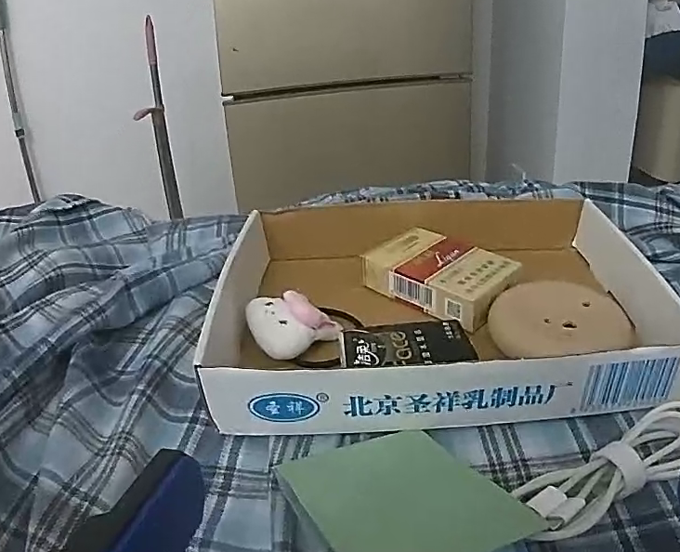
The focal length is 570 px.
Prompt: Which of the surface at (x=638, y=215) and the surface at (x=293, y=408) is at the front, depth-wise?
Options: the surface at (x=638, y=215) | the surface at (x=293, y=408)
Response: the surface at (x=293, y=408)

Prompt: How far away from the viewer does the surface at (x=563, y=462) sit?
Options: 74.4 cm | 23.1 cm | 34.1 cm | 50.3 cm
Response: 23.1 cm

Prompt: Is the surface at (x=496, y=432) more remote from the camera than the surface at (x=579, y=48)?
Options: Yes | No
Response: No

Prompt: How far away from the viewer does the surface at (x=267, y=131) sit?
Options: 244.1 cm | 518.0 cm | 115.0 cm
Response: 115.0 cm

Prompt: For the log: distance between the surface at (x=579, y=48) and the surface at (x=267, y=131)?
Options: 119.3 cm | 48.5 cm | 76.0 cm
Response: 76.0 cm

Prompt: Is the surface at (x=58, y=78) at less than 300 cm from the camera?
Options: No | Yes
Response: Yes

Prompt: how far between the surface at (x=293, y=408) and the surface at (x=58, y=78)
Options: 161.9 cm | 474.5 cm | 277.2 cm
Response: 161.9 cm

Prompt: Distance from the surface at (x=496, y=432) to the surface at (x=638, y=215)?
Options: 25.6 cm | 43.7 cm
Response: 25.6 cm

